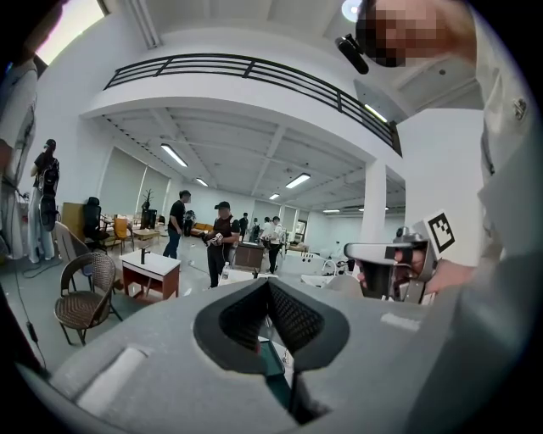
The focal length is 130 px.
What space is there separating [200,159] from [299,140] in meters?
3.005

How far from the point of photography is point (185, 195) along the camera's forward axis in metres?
2.574

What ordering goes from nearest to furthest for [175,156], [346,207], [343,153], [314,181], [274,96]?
[274,96]
[343,153]
[175,156]
[314,181]
[346,207]

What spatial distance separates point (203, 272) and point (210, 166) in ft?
10.688

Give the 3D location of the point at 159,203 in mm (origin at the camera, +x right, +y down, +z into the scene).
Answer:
(-4721, -499, 4580)

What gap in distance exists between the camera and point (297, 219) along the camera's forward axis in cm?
463.0

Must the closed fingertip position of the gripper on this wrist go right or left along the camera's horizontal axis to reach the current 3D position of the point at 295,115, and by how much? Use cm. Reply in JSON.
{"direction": "right", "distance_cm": 30.9}

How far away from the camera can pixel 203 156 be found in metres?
3.261

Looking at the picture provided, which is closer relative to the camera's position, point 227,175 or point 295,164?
point 295,164

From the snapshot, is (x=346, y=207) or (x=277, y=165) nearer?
(x=277, y=165)

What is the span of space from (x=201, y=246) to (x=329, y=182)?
5181 millimetres

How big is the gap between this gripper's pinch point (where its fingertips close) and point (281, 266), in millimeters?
4151

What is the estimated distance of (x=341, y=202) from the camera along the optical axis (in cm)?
443.4

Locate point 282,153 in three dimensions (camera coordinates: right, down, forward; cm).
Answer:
(30.2, -129.9, 257.9)

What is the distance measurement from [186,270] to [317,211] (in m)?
4.576

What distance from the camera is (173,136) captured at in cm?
196.5

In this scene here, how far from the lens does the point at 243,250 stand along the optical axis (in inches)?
135.08

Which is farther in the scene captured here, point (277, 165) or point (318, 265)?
point (318, 265)

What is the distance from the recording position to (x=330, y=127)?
4.496 feet

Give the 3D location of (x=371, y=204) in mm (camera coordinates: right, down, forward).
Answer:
(1515, -145, 1603)

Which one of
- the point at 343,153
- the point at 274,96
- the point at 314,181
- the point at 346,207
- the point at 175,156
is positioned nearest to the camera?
the point at 274,96

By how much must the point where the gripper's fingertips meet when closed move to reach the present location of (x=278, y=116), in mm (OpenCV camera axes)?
(110, -1220, 1195)

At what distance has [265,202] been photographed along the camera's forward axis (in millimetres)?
4899

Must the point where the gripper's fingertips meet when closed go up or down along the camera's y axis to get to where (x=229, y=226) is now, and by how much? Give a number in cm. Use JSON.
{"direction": "down", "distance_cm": 14.5}

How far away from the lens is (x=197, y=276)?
248.4cm

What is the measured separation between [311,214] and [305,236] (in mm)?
851

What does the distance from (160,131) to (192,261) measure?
334.9cm
